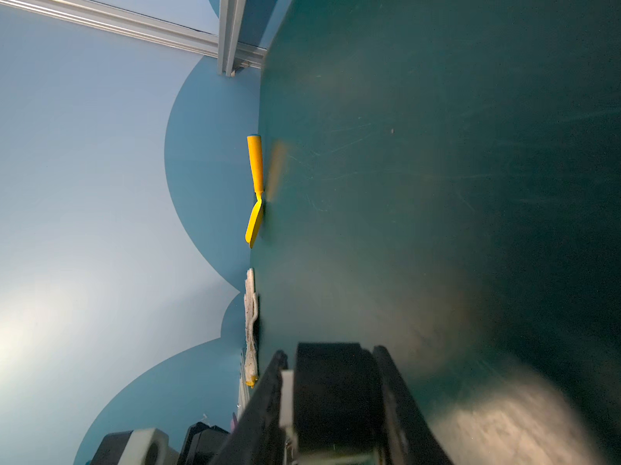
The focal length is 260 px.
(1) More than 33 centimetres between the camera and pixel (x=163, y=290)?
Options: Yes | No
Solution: Yes
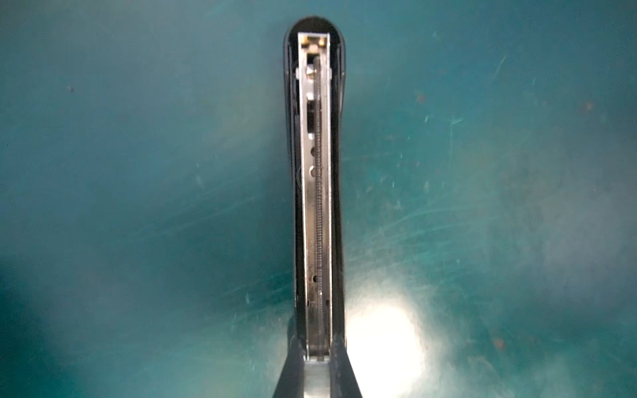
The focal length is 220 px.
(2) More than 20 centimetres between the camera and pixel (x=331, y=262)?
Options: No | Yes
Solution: No
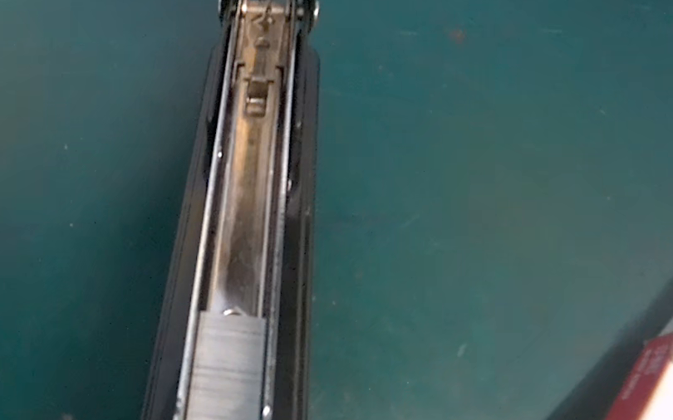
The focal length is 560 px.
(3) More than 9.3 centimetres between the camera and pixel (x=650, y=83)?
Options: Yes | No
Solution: Yes
